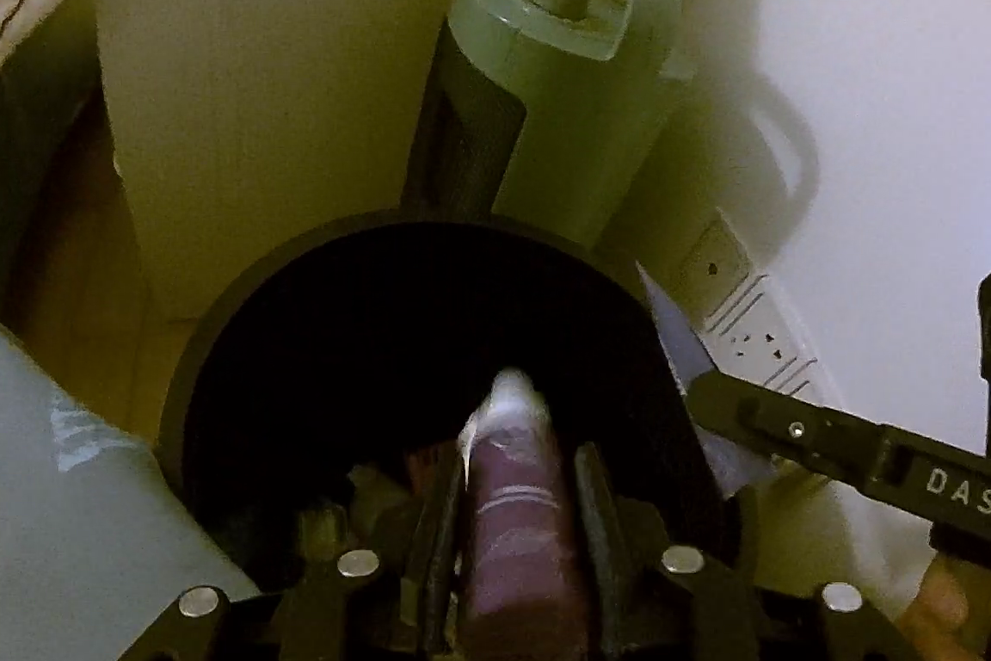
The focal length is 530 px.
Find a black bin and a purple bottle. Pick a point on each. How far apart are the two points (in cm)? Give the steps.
Black bin: pixel (213, 361), depth ≈ 19.2 cm
Purple bottle: pixel (523, 525), depth ≈ 9.2 cm
Offset in the image plane ≈ 12.8 cm
Depth offset = 19.2 - 9.2 = 10.0 cm
Straight-line distance = sqrt(offset in the image plane^2 + depth offset^2) = sqrt(12.8^2 + 10.0^2) = 16.2 cm
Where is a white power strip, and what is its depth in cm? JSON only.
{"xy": [754, 317], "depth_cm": 43.7}
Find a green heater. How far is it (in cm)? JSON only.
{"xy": [557, 77], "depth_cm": 30.3}
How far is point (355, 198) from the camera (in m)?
0.60
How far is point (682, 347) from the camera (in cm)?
18.0
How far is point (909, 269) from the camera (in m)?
0.30
